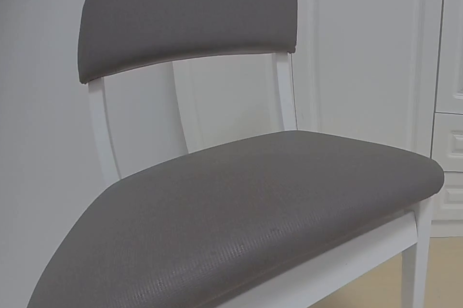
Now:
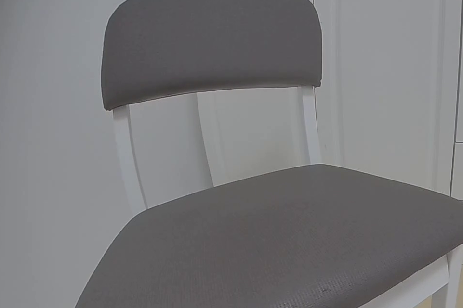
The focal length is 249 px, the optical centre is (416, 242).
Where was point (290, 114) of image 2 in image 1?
[266, 86]
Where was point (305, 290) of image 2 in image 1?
[256, 230]
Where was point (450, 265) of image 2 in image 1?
[418, 223]
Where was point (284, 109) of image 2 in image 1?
[261, 79]
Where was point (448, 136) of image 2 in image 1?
[428, 106]
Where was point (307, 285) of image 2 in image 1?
[259, 225]
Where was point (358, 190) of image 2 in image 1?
[327, 149]
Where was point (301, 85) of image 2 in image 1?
[276, 51]
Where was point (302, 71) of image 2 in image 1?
[277, 36]
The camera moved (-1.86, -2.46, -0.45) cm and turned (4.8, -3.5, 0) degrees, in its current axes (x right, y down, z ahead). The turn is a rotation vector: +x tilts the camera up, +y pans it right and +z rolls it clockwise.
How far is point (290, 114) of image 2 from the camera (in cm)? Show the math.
Match in image 1: (266, 86)
Lens distortion: too large to triangulate
Depth ≈ 61.9 cm
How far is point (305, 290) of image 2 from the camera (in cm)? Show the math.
Match in image 1: (256, 230)
Lens distortion: too large to triangulate
Depth ≈ 13.9 cm
